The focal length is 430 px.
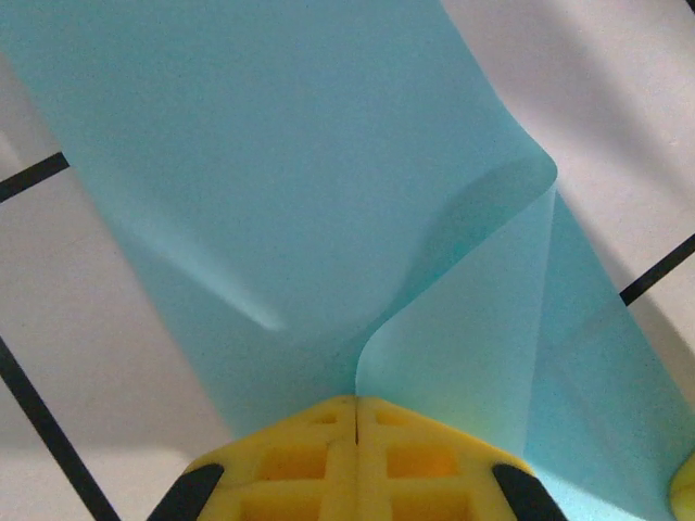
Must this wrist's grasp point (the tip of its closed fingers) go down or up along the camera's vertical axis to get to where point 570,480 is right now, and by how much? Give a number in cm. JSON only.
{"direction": "down", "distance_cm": 1.9}

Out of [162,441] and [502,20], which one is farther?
[502,20]

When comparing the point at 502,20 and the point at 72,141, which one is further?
the point at 502,20

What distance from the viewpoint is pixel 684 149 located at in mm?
119

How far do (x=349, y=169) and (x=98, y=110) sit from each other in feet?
0.190

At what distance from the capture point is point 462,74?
111mm

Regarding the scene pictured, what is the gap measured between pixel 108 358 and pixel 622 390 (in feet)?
0.403

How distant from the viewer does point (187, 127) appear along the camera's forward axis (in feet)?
0.321

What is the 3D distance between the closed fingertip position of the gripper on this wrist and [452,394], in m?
0.024

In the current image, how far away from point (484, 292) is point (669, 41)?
0.094 m

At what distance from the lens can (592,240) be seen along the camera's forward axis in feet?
0.366

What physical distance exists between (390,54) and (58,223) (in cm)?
8.7

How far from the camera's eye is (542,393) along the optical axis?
10.5 centimetres

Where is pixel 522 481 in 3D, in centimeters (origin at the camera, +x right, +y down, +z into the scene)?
(2.5, 3.1, 6.0)

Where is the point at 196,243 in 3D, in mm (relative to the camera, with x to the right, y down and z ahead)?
(-33, -4, 96)

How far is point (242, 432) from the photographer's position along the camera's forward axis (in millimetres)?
93

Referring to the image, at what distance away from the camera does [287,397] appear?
9.5 centimetres

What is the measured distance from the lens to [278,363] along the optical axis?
9.6 centimetres

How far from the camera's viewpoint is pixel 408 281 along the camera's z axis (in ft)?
0.336

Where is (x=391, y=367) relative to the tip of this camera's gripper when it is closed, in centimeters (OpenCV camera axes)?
(0.9, -1.0, 0.4)

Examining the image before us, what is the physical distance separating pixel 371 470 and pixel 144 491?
0.055 metres

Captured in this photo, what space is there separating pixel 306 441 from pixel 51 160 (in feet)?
0.264

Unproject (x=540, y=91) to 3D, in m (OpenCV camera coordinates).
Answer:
(0.052, -0.046, 0.114)

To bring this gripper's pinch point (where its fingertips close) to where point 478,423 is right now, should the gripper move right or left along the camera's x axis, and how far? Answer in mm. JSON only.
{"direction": "right", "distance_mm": 30}
